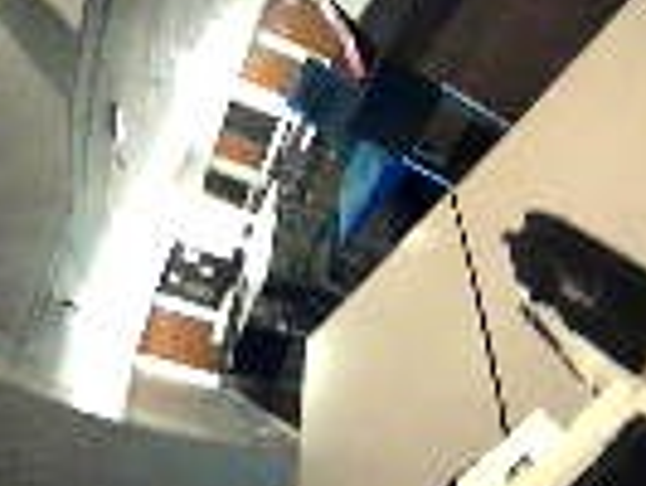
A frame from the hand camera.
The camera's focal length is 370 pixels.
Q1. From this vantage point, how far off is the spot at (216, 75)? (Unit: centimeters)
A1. 577.4 centimetres

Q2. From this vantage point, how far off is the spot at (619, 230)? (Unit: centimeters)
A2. 37.1 centimetres

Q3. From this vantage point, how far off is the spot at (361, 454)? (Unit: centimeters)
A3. 76.0 centimetres

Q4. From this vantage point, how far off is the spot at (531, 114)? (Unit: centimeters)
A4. 60.0 centimetres

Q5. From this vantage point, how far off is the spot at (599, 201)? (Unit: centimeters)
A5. 41.0 centimetres

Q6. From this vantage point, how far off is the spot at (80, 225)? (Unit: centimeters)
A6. 424.6 centimetres

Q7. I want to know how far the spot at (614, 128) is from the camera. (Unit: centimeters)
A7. 41.2 centimetres

